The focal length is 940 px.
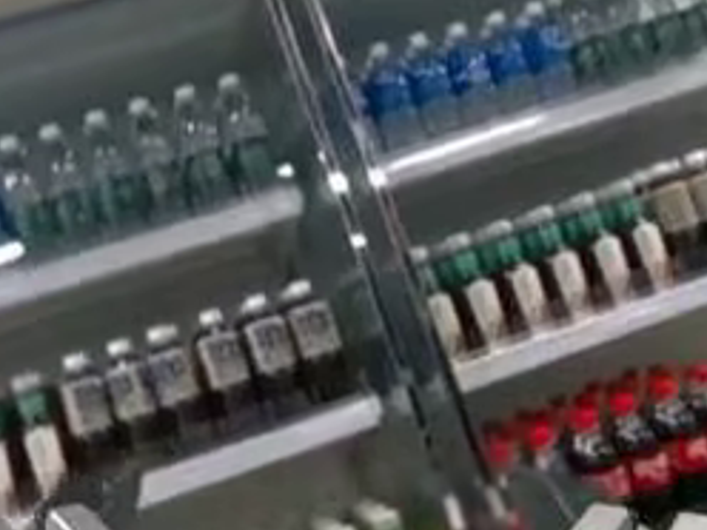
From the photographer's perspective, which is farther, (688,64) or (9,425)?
(688,64)

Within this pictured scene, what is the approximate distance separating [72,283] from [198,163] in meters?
0.273

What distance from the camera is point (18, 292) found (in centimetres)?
137.8

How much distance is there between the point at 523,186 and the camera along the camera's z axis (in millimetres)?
1789

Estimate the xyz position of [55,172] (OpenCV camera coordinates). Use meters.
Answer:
(-0.474, -0.147, 1.453)

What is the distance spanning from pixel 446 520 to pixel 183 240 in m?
0.564

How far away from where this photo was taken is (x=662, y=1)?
5.567 feet

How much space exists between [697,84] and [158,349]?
1.020 metres

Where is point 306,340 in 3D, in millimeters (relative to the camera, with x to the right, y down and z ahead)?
(-75, 114, 1427)

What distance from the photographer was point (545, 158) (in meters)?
1.737

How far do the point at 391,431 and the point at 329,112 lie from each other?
49.3 centimetres

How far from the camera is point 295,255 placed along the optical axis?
5.098 ft

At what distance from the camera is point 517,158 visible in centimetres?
165.8

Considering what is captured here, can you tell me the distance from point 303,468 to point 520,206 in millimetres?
639

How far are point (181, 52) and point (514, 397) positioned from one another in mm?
856

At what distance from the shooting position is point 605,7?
5.525ft

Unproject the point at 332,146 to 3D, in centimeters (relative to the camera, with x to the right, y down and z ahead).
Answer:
(-3.6, -17.5, 140.3)

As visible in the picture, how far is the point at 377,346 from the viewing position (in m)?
1.362

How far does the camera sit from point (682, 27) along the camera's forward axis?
169.2 cm
